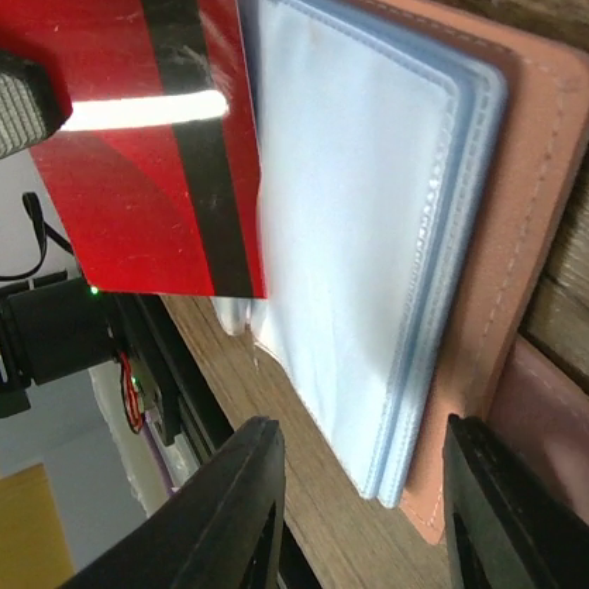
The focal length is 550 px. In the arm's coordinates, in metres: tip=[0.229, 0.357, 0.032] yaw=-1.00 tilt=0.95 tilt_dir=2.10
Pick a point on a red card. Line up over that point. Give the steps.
Red card: at (150, 169)
Spot straight below the gripper: (408, 426)
Offset right in the picture: about -0.065 m
Offset up in the picture: about 0.037 m
Picture right, in the arm's axes = (cos(yaw), sin(yaw)) = (cos(-1.00), sin(-1.00)) = (0.540, -0.841)
Picture up, in the arm's axes = (-sin(yaw), cos(yaw)) = (0.841, 0.540)
Move = offset right * picture right + offset up * picture up = -0.065 * (0.540, -0.841) + 0.037 * (0.841, 0.540) = (-0.004, 0.075) m
New position = tip + move = (0.229, 0.357) + (-0.004, 0.075) = (0.225, 0.432) m
Length of the move = sqrt((-0.004)^2 + 0.075^2) = 0.075 m
Lined up before the move (within 0.02 m)? 0.075 >= 0.02, so no
